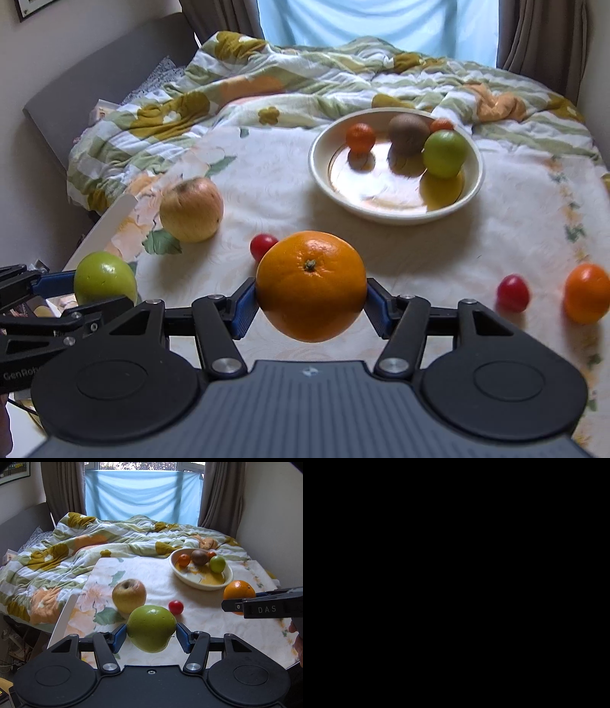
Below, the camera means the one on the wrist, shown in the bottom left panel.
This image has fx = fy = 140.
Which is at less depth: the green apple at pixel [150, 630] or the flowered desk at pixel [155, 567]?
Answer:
The green apple.
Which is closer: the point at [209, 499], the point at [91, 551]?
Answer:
The point at [91, 551].
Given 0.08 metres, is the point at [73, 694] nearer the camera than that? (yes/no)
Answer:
Yes.
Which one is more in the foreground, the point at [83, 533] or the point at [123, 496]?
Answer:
The point at [83, 533].
